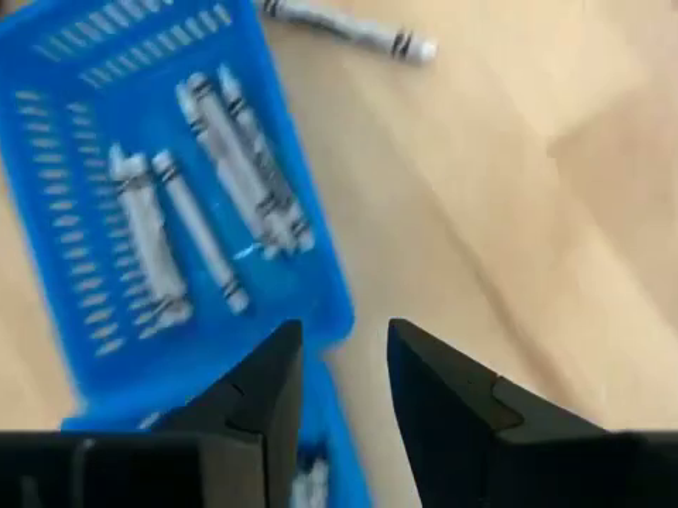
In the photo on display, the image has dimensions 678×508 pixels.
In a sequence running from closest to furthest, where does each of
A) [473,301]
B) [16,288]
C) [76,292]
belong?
1. [76,292]
2. [473,301]
3. [16,288]

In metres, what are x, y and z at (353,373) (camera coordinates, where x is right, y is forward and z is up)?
(0.006, 0.205, -0.053)

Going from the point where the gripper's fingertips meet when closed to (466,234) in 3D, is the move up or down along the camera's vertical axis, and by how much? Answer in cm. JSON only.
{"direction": "up", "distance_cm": 2.7}

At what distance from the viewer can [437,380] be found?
0.250 feet

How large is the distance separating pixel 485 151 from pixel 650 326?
0.307 feet

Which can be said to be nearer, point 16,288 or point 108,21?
point 108,21

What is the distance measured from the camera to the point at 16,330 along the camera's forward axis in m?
0.233

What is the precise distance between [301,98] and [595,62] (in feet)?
0.386

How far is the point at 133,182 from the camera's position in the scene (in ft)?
0.687

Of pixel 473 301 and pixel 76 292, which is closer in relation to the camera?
pixel 76 292

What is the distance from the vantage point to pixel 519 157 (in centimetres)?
19.1

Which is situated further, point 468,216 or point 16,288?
point 16,288

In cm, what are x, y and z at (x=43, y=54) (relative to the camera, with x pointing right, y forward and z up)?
(-12.1, 17.7, 8.2)

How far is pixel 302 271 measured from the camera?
203 mm

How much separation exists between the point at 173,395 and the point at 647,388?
182 mm

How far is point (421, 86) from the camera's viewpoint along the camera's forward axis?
195mm

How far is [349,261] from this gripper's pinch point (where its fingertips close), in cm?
9.5

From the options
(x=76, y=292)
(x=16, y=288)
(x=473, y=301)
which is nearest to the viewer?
(x=76, y=292)

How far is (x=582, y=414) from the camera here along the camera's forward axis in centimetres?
19.2

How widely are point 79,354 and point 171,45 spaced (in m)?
0.137

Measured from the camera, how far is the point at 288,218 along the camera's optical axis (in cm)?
20.0

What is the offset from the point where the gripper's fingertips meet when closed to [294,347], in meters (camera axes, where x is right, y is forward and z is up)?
(-0.011, -0.023, 0.002)

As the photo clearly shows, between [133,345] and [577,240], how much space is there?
189 millimetres

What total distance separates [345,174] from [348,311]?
76mm

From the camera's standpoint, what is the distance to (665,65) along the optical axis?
0.181 metres

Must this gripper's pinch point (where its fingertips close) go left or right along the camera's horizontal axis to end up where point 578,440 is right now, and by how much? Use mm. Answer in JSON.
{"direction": "right", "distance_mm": 21}

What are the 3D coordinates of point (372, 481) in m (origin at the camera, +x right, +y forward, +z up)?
(0.015, 0.207, -0.103)
